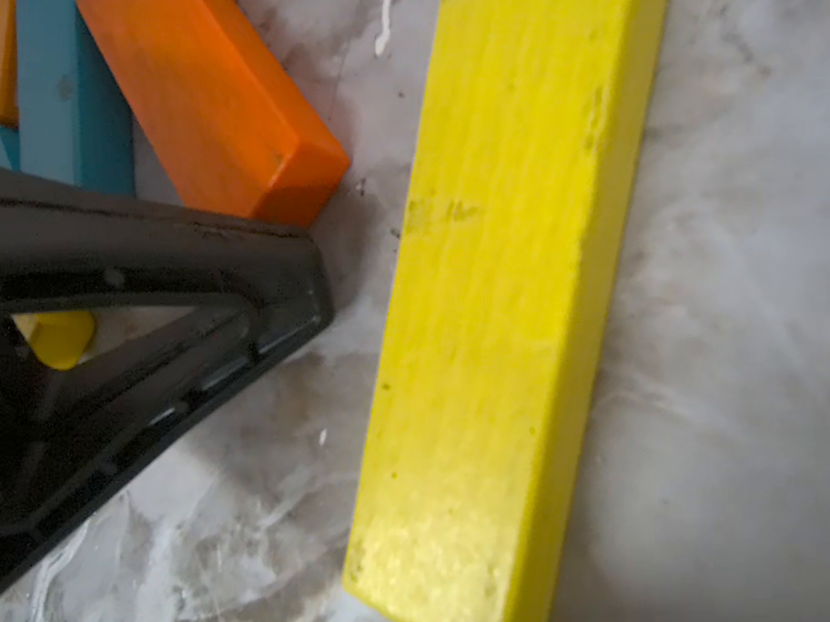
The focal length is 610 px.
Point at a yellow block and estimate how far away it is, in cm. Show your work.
Pixel: (545, 38)
Opposite edges: (395, 280), (605, 319)
Size in the image = √((605 - 395)² + (319 - 280)²) = 214 px
Real size ≈ 3.0 cm
Distance from the camera = focal length · real size / size in the image = 610 · 3.0 / 214 = 8.6 cm
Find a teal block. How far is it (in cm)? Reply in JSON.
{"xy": [72, 102], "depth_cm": 14.7}
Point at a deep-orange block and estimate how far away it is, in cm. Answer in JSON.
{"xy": [254, 159], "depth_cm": 10.8}
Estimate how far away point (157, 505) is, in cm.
14.5
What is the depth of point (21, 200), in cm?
9.4
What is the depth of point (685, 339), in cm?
8.1
